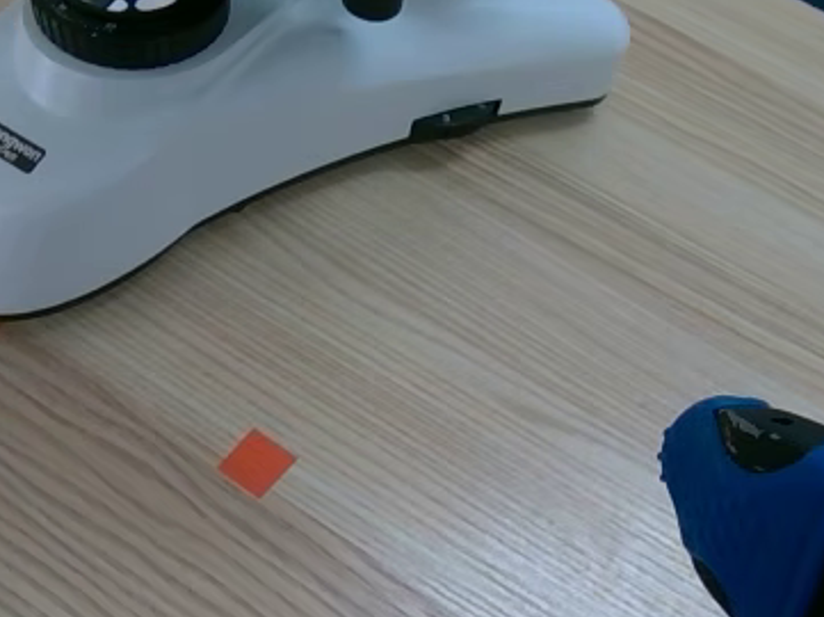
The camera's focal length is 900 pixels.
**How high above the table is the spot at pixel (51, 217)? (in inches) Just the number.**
1.9

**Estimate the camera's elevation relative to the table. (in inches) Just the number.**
11.0

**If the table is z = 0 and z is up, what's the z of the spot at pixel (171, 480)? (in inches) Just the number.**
0.0

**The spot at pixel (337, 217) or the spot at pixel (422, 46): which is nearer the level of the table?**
spot at pixel (337, 217)

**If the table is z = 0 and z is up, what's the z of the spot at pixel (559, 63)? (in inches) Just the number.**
1.4

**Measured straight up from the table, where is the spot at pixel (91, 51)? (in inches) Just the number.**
3.1

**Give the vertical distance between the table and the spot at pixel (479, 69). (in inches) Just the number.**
1.6

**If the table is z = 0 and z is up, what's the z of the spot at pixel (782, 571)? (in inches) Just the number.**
7.7

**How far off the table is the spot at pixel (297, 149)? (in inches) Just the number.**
1.2

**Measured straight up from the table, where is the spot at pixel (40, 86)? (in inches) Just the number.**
2.6

